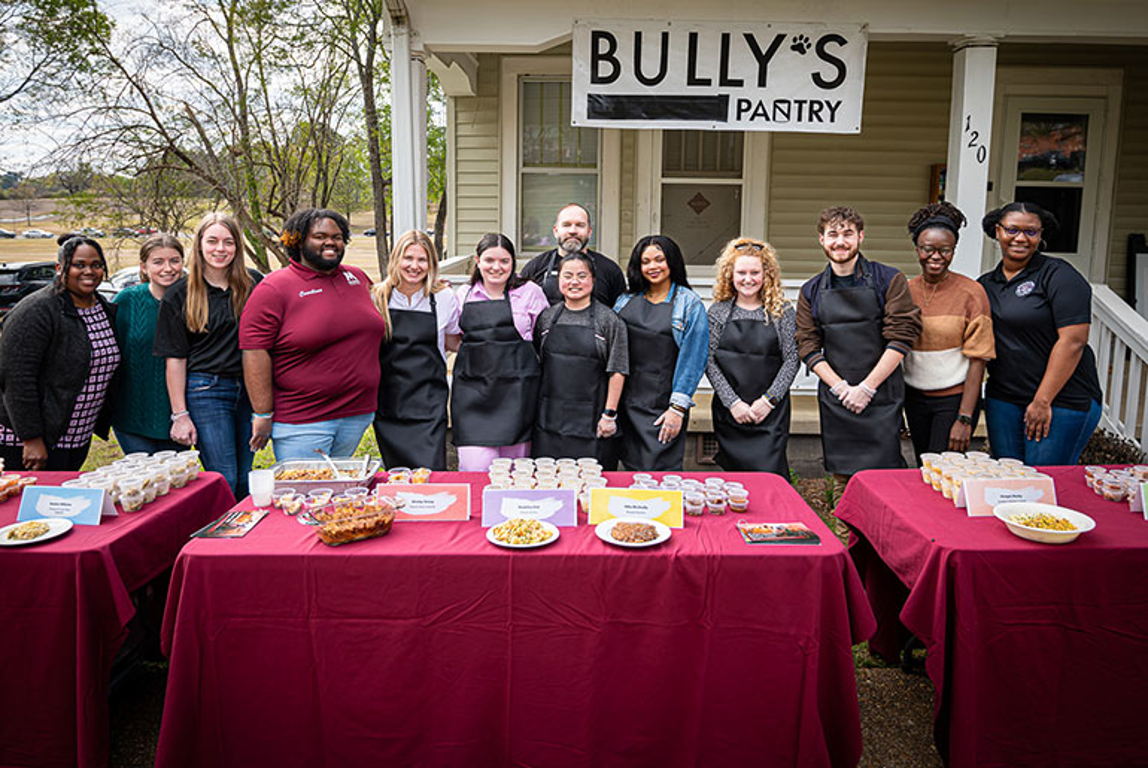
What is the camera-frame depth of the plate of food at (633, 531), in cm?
263.5
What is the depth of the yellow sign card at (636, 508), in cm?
277.7
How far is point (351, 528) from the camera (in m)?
2.598
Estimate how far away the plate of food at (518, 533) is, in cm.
262.5
